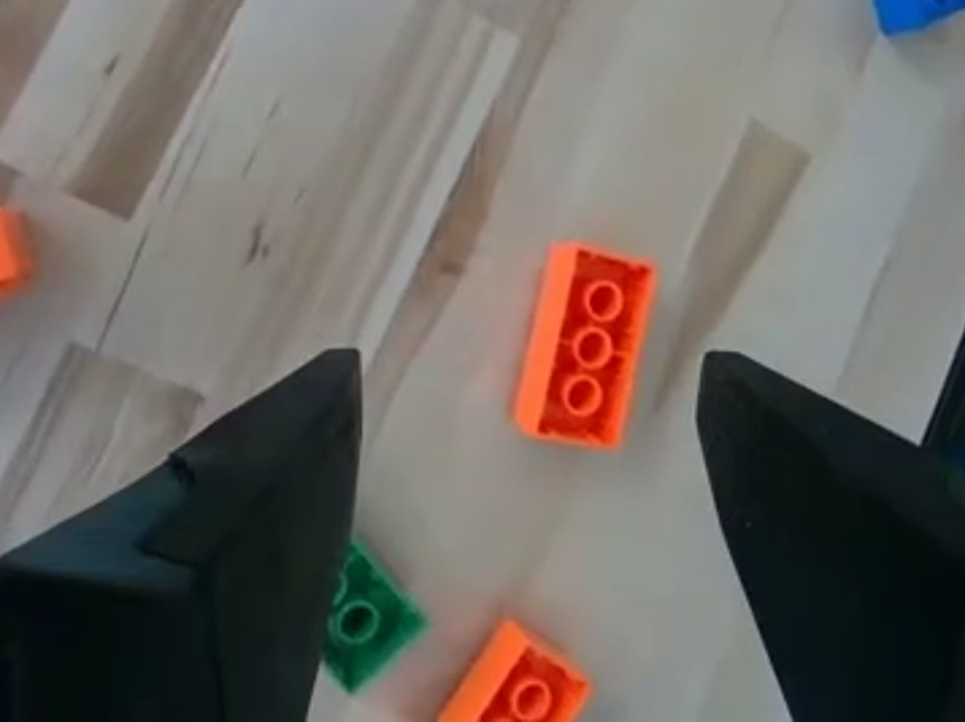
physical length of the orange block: 2.6 in
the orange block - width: 1.5 in
